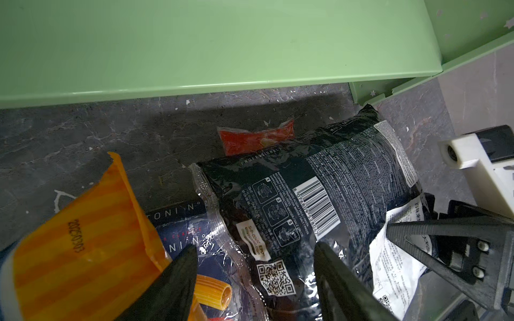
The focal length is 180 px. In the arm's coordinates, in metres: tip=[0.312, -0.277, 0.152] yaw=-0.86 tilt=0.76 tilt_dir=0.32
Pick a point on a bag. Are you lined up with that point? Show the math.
Bag: pixel (316, 188)
Going straight down, the gripper lands at: (233, 238)
Offset right in the image ≈ 0.063 m
Offset up in the image ≈ 0.034 m
Image right, in the arm's axes = (cos(yaw), sin(yaw)) = (cos(-0.86), sin(-0.86)) = (0.652, -0.758)
Image up, in the arm's axes = (-sin(yaw), cos(yaw)) = (0.758, 0.652)
Move = offset right × image right + offset up × image up = 0.063 × (0.652, -0.758) + 0.034 × (0.758, 0.652) = (0.067, -0.026) m
Goal = tip + move = (0.312, -0.277) + (0.067, -0.026) = (0.379, -0.303) m
Distance to move = √(0.067² + (-0.026)²) = 0.072 m
Lined up (within 0.02 m)? 0.072 ≥ 0.02, so no
